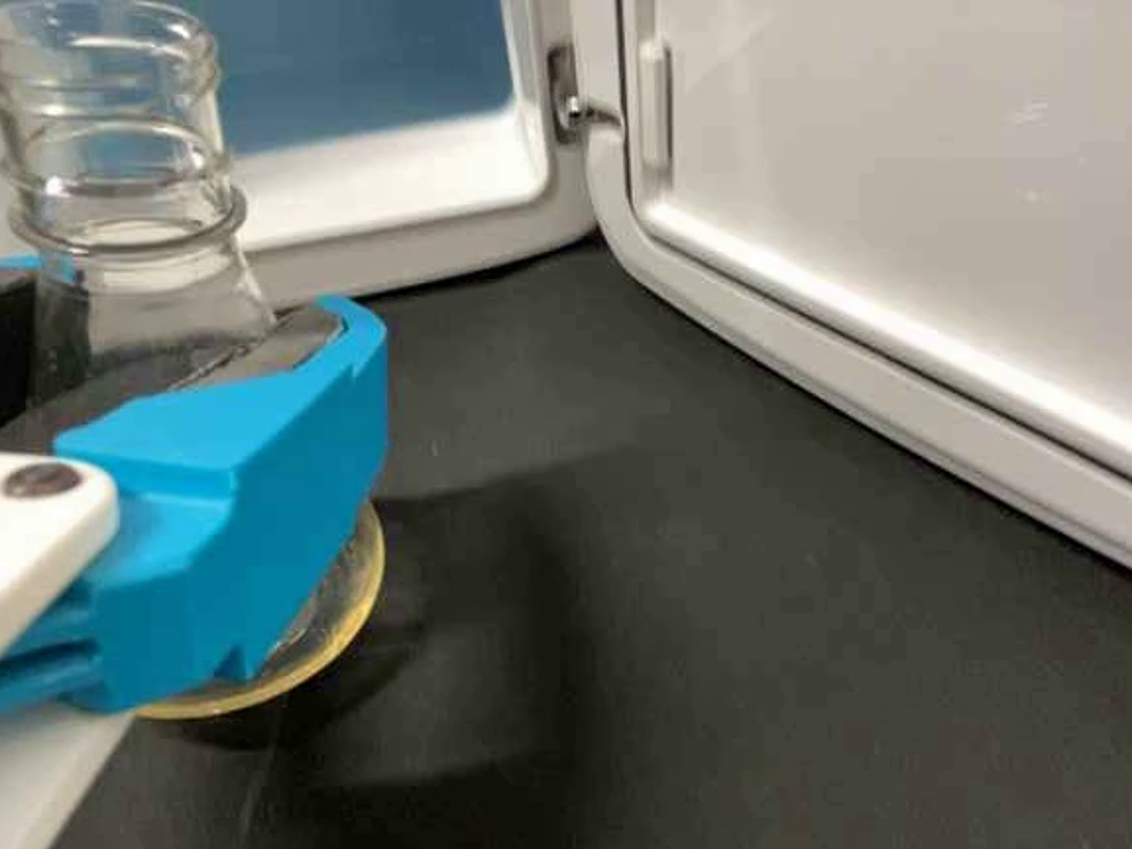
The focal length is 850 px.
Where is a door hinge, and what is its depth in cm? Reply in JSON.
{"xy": [574, 113], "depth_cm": 29.1}
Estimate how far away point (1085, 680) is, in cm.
18.4
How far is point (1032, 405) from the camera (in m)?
0.196
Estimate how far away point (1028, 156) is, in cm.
17.5
